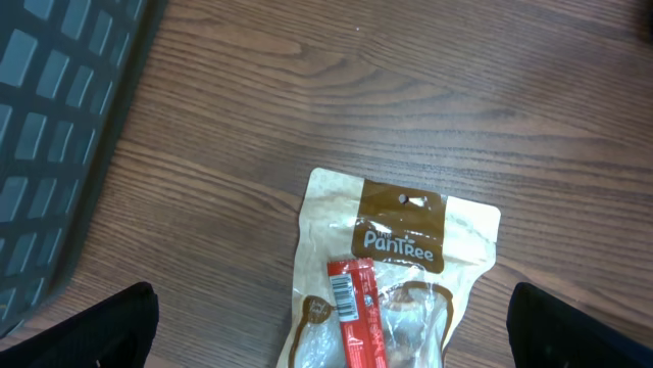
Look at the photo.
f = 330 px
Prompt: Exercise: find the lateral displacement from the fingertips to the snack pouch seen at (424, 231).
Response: 3.0 in to the right

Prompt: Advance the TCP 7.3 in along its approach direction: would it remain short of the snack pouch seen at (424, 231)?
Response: nope

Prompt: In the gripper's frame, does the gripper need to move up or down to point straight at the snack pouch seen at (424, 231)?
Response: down

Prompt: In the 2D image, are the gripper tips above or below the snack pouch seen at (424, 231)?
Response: below

